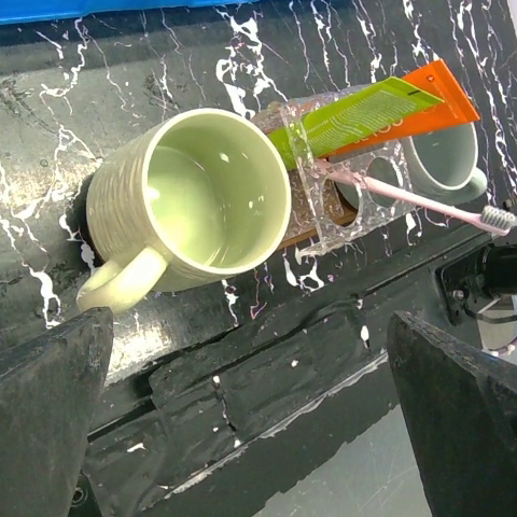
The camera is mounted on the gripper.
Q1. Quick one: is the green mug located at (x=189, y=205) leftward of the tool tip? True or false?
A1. true

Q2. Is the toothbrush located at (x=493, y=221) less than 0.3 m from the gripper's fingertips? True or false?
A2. true

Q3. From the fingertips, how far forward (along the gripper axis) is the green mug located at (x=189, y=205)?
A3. 157 mm

